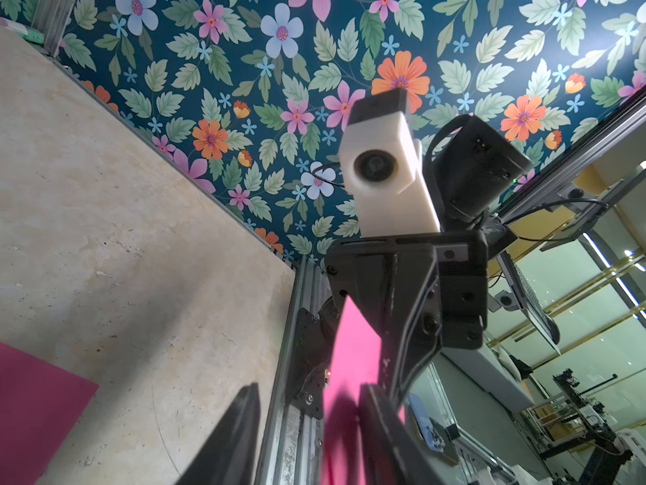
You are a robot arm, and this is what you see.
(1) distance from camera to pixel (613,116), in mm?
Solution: ~603mm
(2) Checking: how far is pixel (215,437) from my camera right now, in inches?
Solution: ~3in
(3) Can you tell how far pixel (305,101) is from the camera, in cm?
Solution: ~62cm
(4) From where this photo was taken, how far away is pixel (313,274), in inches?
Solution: ~29in
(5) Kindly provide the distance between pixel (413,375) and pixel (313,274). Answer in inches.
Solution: ~24in
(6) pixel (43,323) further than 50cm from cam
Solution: no
